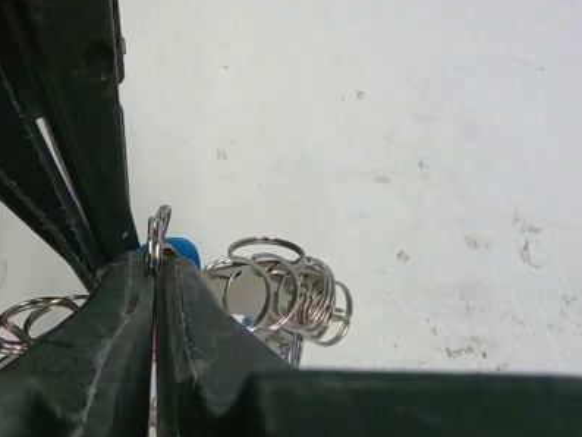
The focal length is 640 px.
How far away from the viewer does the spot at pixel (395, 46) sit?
Maybe 0.52 metres.
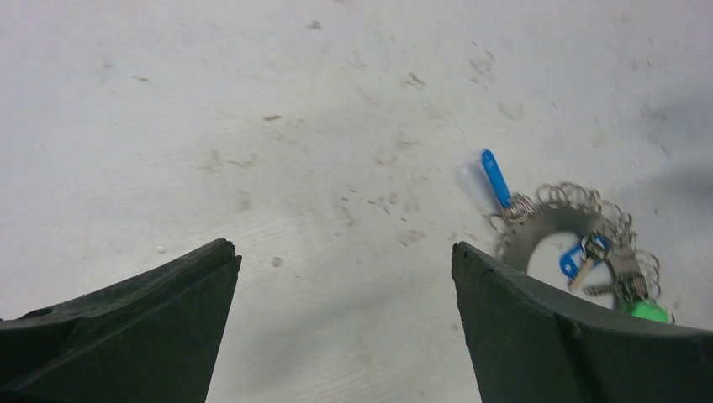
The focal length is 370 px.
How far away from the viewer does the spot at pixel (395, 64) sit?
Maybe 0.31 metres.
